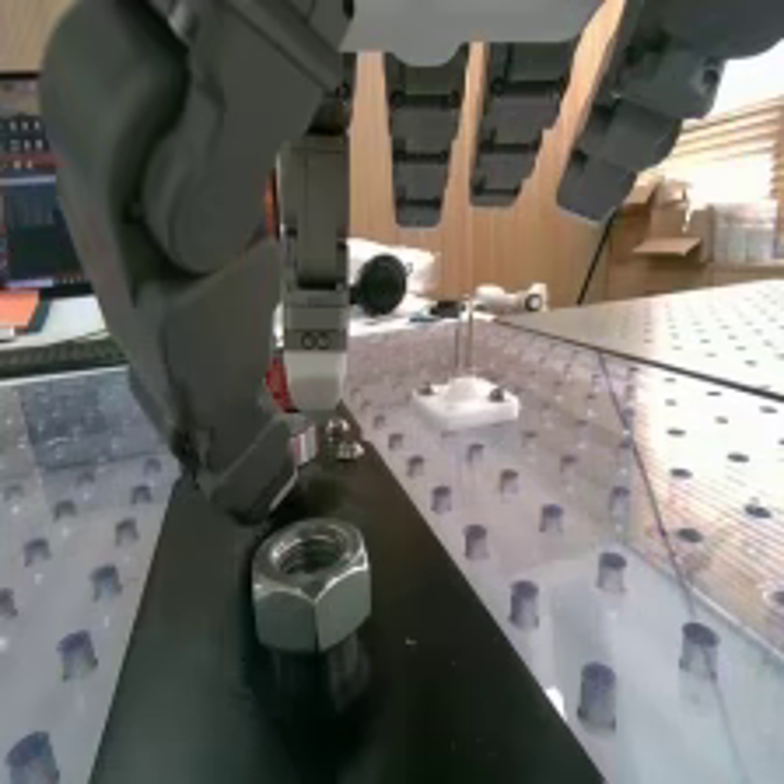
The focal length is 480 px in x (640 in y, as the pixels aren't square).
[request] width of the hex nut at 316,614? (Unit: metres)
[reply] 0.018 m
